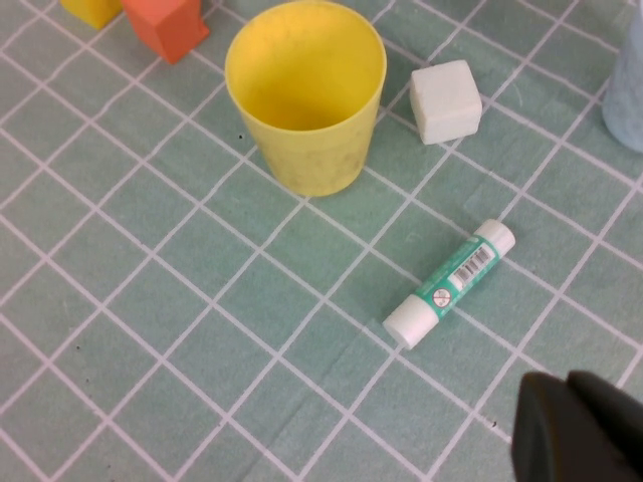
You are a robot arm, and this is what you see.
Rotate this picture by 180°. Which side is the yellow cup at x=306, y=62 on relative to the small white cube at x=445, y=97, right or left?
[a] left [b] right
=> b
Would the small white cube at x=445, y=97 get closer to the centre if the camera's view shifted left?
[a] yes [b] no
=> b
